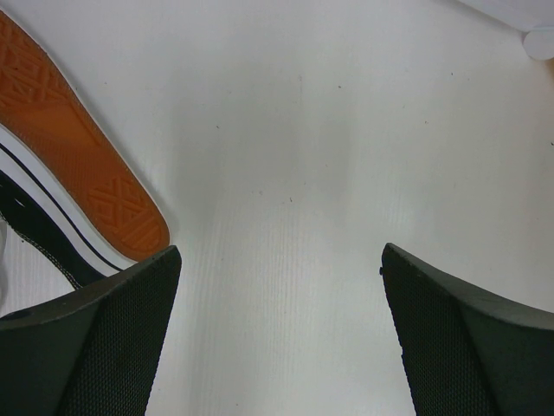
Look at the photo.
How far is the spot at pixel column 155, row 126 from where the picture was taken in centimeters? Format: JSON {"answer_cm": 27.1}
Is the spot at pixel column 157, row 346 nearer the camera than the spot at pixel column 263, row 209 is? Format: JSON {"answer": true}
Distance of the spot at pixel column 384, row 76 from the lens in centimeters? Format: JSON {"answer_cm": 32.1}
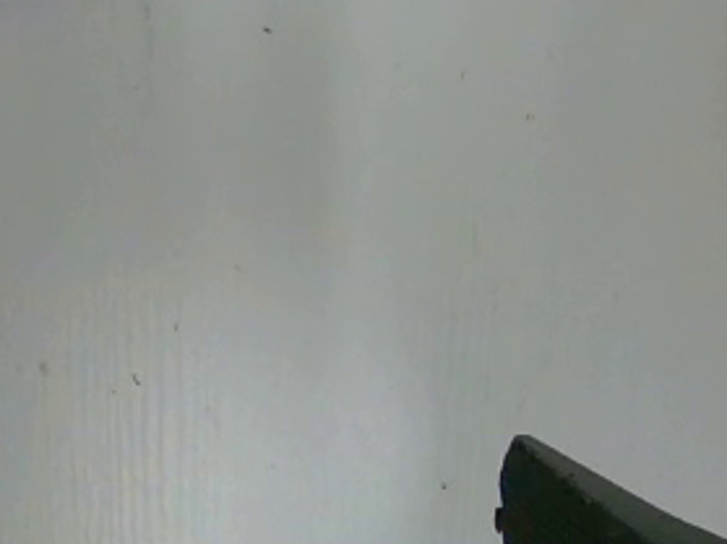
How far is the spot at pixel column 655, row 191 from where the picture was taken in centimeters? Format: JSON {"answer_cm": 38.6}
Is the spot at pixel column 14, row 394 nearer the camera than the spot at pixel column 337, row 464 is? Format: JSON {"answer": true}
Distance of the spot at pixel column 444, row 63 from the lens in centimeters? Format: JSON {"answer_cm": 34.0}
